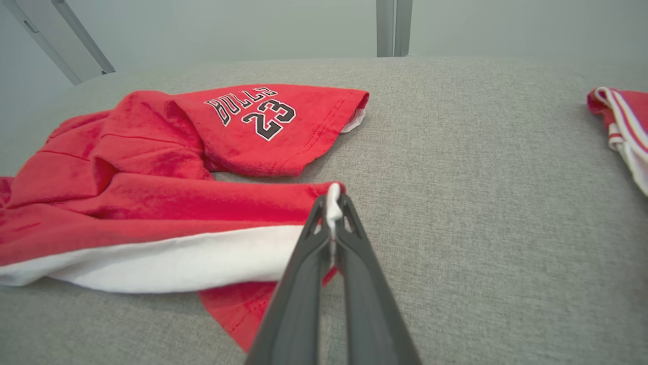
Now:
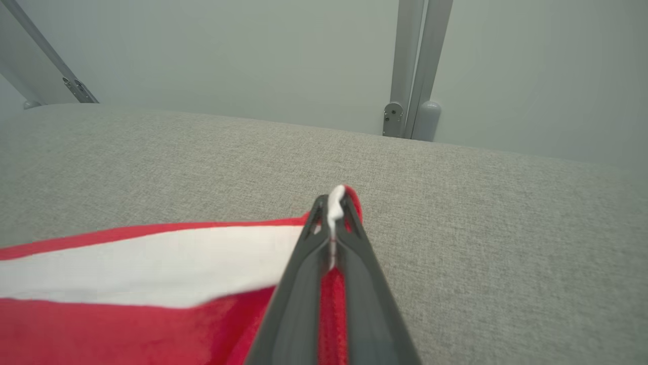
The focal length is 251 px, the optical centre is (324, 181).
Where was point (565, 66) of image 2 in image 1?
[506, 11]
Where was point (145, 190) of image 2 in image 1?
[215, 84]
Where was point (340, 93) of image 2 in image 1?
[337, 55]
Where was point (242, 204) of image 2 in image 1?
[277, 81]
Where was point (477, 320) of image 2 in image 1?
[405, 97]
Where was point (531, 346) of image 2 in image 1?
[430, 101]
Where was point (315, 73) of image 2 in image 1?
[316, 39]
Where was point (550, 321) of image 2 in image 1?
[443, 94]
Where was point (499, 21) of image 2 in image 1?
out of view
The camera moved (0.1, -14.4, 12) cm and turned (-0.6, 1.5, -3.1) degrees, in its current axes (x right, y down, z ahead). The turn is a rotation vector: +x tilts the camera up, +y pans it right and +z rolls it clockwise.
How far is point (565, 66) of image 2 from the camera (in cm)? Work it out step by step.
In image 1: (506, 11)
Lens distortion: too large to triangulate
Depth ~ 35.0 cm
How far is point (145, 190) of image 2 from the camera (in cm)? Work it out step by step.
In image 1: (215, 84)
Lens distortion: small
Without the rotation = (215, 84) rotated by (0.6, -1.5, 3.1) degrees = (212, 74)
Disparity in y = 74 - 190 = -116 px
Pixels from centre = 74 - 181 = -107 px
Depth = (focal length * move down - pixels from centre * move ahead) / disparity = (251 * (-14.4) - (-107) * 12) / (-116) = (-3614.4 - (-1284)) / (-116) = -2330.4 / (-116) = 20.1 cm
